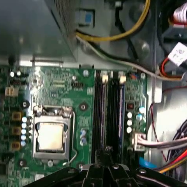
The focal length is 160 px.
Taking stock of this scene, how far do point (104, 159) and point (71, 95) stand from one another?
9.5cm

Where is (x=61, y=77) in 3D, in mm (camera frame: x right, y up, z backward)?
(-41, 21, -199)

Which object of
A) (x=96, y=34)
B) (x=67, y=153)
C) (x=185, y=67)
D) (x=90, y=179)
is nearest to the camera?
(x=90, y=179)

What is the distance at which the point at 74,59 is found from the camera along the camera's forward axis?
0.193 m

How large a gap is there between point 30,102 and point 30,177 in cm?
9.5

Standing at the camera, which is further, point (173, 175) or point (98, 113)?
point (98, 113)

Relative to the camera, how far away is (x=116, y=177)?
8.9 centimetres

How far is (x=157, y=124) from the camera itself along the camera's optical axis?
20.9 cm

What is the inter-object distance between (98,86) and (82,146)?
0.079m

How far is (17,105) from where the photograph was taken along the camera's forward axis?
0.197 meters

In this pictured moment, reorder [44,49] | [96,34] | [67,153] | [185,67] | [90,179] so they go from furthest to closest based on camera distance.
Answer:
[96,34]
[67,153]
[44,49]
[185,67]
[90,179]

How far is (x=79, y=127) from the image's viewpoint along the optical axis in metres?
0.195

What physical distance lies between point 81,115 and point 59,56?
7.7 cm

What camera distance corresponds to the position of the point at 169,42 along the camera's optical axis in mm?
205

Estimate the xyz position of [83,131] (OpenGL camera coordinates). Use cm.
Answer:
(-1.3, -4.8, -19.5)

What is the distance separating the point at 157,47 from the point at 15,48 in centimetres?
17.3

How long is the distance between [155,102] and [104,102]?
67 millimetres

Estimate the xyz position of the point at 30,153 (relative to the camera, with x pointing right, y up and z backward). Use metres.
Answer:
(-0.080, -0.076, -0.195)

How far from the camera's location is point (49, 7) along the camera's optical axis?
8.2cm

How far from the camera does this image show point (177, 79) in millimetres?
173

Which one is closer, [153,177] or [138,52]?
[153,177]

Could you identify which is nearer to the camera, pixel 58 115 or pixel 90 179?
pixel 90 179

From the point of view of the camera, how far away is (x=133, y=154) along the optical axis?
18.4 centimetres
